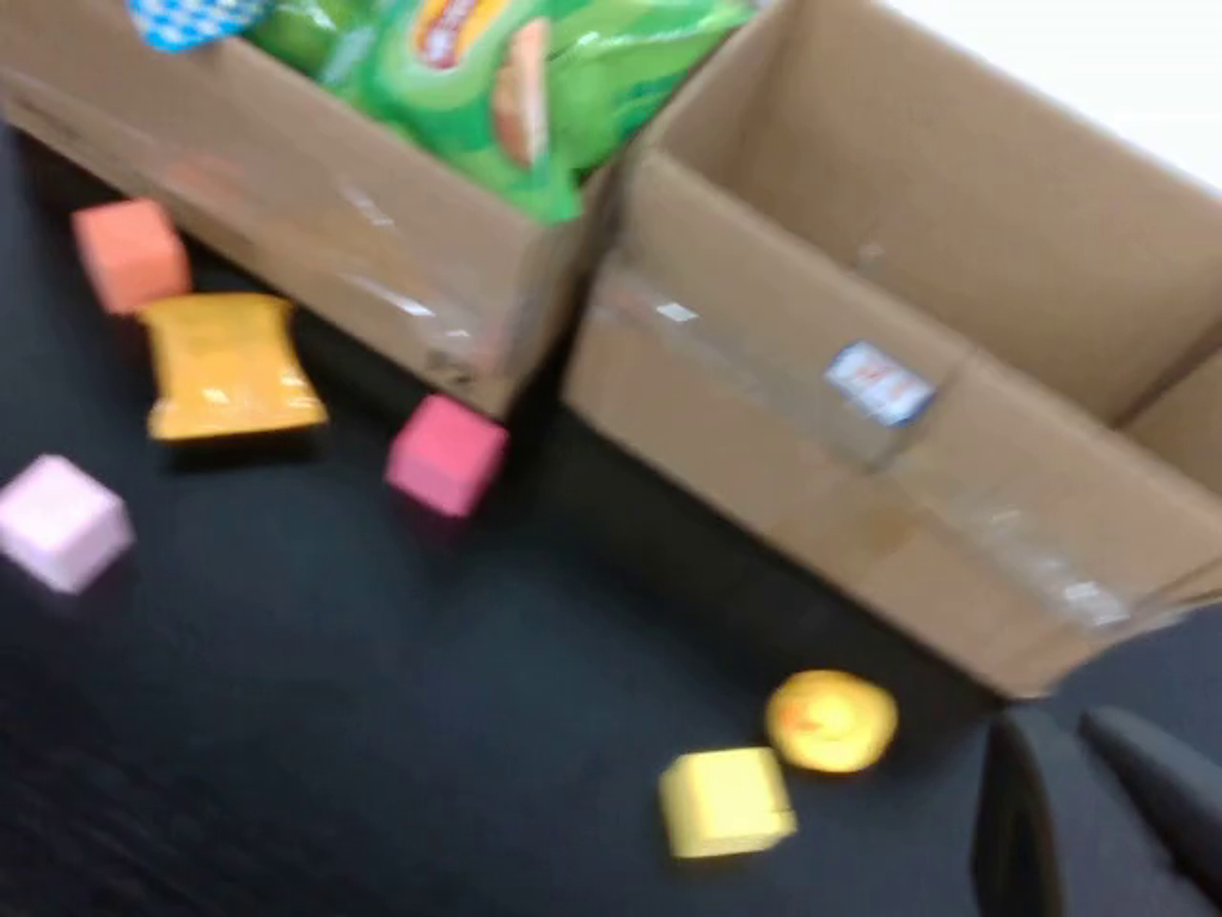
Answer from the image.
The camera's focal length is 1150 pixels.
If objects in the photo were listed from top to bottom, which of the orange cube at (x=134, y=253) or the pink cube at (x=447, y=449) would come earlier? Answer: the orange cube
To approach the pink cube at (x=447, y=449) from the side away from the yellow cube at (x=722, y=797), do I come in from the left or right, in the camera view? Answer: left
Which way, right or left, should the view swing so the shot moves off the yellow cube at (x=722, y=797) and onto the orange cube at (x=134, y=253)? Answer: left
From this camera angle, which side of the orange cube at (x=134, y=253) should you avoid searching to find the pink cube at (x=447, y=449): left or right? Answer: left
